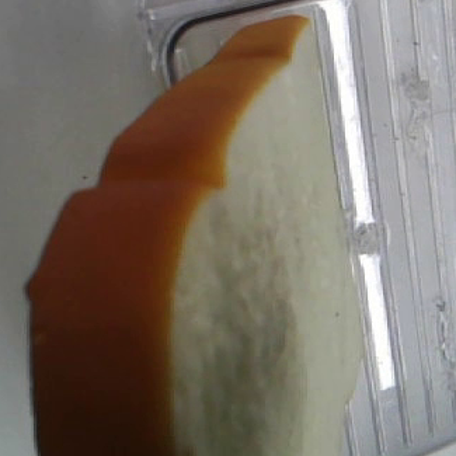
- Could you estimate how far the bread slice @ (x=197, y=316) is from the fingertips of the gripper, in cm?
= 3.5
